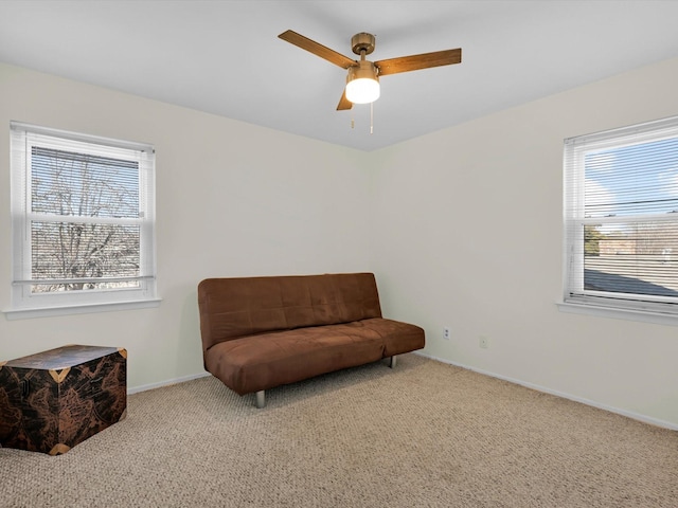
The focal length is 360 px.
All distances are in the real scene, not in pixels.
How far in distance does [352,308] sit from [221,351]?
58.2 inches

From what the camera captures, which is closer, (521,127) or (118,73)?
(118,73)

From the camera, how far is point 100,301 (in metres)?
2.80

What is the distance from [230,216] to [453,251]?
2165 millimetres

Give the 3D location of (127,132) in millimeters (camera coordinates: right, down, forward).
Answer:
(-1656, -950, 2857)

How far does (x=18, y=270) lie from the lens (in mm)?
2471

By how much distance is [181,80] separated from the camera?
2.61 metres

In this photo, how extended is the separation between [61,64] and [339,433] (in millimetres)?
2975

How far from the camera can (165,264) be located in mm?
3045

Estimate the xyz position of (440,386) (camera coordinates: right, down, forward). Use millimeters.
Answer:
(834, 1096, 3008)

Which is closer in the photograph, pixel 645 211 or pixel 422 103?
pixel 645 211

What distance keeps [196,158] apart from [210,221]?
0.56m

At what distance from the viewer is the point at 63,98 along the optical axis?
260 centimetres

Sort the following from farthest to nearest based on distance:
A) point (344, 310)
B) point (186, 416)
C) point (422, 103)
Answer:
point (344, 310) → point (422, 103) → point (186, 416)

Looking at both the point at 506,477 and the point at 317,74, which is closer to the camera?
the point at 506,477

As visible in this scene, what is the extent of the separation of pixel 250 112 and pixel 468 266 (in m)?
2.43

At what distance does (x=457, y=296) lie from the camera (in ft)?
11.6

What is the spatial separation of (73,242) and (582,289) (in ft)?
12.7

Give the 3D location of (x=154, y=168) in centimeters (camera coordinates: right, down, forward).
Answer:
(-152, -70, 299)

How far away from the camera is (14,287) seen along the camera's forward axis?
245 cm

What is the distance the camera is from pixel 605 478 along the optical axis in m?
1.81

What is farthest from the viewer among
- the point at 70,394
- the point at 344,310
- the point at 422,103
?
the point at 344,310

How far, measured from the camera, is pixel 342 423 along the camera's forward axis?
93.3 inches
